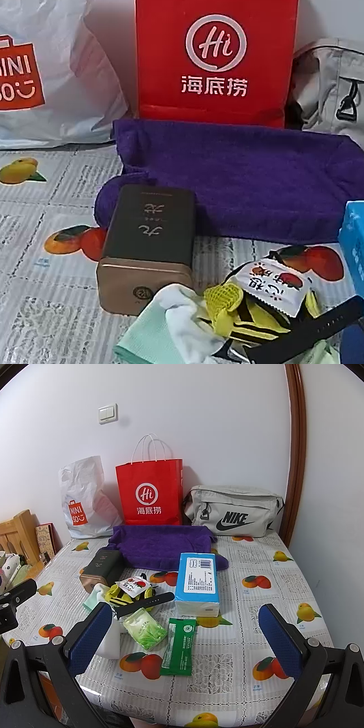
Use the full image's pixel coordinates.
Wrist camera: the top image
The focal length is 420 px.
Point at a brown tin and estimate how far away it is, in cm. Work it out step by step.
Pixel: (146, 251)
Opposite edges: (103, 248), (193, 252)
Size in pixels = √((193 - 103)² + (252 - 248)²) = 90 px
Actual size ≈ 7.7 cm
Distance = focal length · actual size / size in pixels = 420 · 7.7 / 90 = 35.9 cm
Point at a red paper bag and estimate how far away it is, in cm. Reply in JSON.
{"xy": [215, 43], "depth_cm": 55.6}
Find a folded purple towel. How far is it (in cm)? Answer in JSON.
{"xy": [242, 176], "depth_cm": 56.0}
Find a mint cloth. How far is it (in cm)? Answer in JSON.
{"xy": [150, 346], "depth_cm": 33.3}
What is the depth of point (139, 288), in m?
0.353
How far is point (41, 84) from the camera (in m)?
0.516
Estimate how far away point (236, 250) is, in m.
0.448
